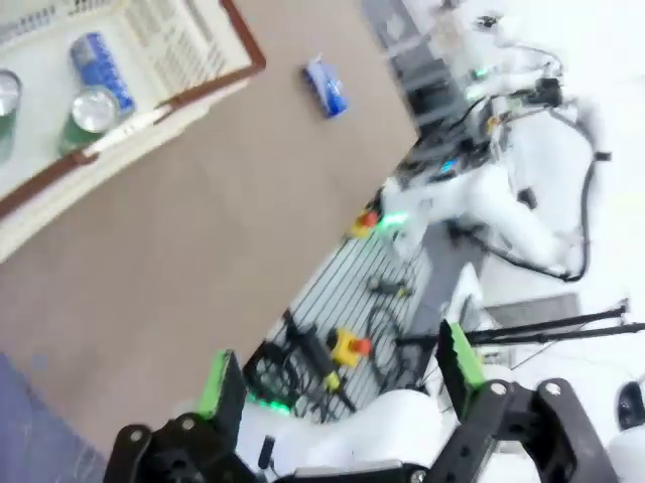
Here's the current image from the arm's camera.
Prompt: What's the range from the camera to pixel (465, 383) (cm)?
Response: 11.1

Prompt: How far does the camera sit from the green can located at (90, 117) (cm)?
Response: 28.9

Prompt: Estimate the distance from the camera to the basket located at (100, 70). I need it in cm.
Response: 38.0

Prompt: Which is further into the scene, pixel (206, 132) or pixel (369, 379)?
Response: pixel (369, 379)

Prompt: how far away is pixel (339, 327) from the camera in this shot
I need it in cm.
Response: 95.3

Prompt: From the viewpoint of this shot, is pixel (460, 299) under 100 cm away?
Response: No.

Prompt: Distance of the basket located at (100, 70) relative to the green can located at (90, 117) (cm)?
Response: 15.6

Prompt: How much distance separates the camera from pixel (576, 14) (cm)?
Response: 249.6

